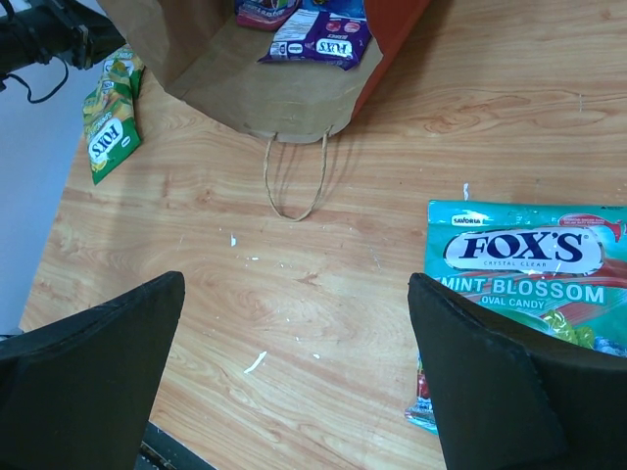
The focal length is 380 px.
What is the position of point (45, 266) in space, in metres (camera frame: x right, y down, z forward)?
(-0.479, 0.062, 0.681)

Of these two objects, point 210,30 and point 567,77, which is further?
point 210,30

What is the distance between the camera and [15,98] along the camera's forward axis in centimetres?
68.4

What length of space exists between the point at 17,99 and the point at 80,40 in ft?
0.933

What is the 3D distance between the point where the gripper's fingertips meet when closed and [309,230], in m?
0.233

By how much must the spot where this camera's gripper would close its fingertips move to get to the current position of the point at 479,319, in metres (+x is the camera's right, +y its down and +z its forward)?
(0.049, 0.002, -0.053)

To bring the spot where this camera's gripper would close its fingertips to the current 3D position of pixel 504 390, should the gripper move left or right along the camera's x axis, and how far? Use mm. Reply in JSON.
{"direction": "right", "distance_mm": 46}

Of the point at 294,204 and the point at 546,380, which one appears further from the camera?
the point at 294,204

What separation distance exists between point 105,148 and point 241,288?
0.391 meters

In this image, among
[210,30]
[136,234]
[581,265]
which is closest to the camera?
[581,265]

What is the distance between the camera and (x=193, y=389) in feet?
1.359

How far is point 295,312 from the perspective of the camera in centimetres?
36.6

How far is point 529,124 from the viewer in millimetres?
291

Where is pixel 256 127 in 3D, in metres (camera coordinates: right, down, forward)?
(-0.059, -0.114, 0.414)

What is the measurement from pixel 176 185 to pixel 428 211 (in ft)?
1.153

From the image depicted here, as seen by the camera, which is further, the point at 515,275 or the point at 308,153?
the point at 308,153

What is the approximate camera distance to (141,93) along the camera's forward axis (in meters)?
0.636

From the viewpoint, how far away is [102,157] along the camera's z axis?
24.81 inches

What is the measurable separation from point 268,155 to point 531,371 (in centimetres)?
39.6

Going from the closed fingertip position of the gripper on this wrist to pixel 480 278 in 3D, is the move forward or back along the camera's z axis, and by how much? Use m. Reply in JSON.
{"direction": "forward", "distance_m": 0.114}

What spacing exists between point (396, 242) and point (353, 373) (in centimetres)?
11.7

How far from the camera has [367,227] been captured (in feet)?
1.136

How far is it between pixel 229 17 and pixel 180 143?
179 millimetres

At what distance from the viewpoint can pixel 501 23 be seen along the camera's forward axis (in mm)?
323

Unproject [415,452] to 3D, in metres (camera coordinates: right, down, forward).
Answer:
(0.078, 0.163, 0.279)

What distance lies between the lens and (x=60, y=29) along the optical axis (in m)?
0.499

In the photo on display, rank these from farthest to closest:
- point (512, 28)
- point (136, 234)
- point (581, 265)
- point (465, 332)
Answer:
point (136, 234) > point (512, 28) > point (581, 265) > point (465, 332)
